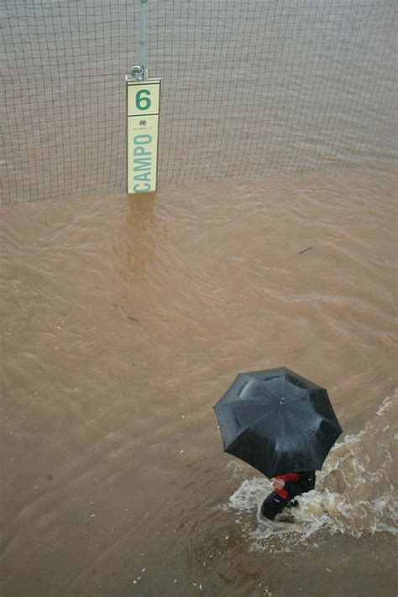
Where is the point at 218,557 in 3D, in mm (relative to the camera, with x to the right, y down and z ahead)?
(154, 2019, 4430)

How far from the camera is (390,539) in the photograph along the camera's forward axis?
4613 millimetres

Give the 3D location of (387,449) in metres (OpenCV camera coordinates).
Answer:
(1.75, 1.41, 5.29)

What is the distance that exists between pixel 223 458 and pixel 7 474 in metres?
1.86

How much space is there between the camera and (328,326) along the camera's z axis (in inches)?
251

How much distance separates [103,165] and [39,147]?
1.08 metres

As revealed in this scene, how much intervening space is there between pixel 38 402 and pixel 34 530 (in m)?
1.22

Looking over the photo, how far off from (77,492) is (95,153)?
5574mm

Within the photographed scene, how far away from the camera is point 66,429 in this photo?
5.14 m

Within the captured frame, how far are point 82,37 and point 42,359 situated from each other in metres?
8.51

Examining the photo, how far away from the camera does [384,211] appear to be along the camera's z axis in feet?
26.8

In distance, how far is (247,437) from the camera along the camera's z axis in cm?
397

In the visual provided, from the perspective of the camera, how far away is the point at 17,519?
4492mm

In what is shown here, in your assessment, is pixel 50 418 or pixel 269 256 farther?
pixel 269 256

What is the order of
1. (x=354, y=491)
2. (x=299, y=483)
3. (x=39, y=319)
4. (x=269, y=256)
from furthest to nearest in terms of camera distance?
(x=269, y=256) > (x=39, y=319) > (x=354, y=491) > (x=299, y=483)

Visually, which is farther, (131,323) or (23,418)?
(131,323)

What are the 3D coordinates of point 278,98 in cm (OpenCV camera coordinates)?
(147, -369, 1052)

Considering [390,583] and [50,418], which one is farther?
[50,418]

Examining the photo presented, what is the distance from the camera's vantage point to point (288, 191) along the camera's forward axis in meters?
8.37

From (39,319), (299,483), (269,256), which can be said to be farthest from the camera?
(269,256)

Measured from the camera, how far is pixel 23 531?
4430mm

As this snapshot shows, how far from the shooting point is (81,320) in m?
6.11

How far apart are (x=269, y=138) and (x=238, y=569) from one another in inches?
278
